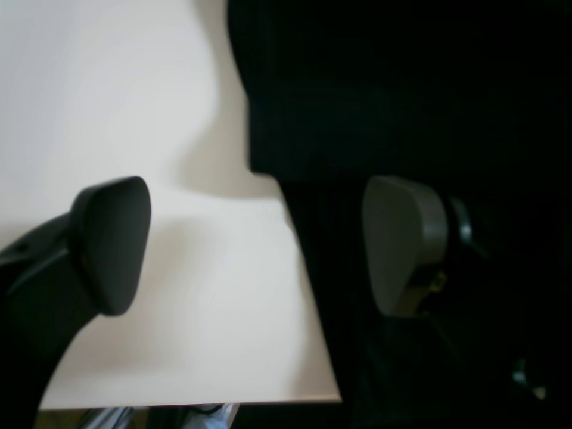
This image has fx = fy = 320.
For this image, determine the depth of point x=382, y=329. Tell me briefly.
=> From where the picture was taken, point x=382, y=329 is about 19.0cm away.
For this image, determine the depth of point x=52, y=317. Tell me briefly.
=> From where the picture was taken, point x=52, y=317 is about 6.4cm away.
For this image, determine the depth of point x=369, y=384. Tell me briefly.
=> From where the picture was taken, point x=369, y=384 is about 19.5cm away.
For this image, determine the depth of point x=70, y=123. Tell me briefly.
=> From where the picture was taken, point x=70, y=123 is about 22.0cm away.
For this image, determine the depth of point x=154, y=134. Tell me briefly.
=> From where the picture was taken, point x=154, y=134 is about 21.1cm away.
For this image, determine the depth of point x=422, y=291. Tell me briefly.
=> From where the picture was taken, point x=422, y=291 is about 7.6cm away.
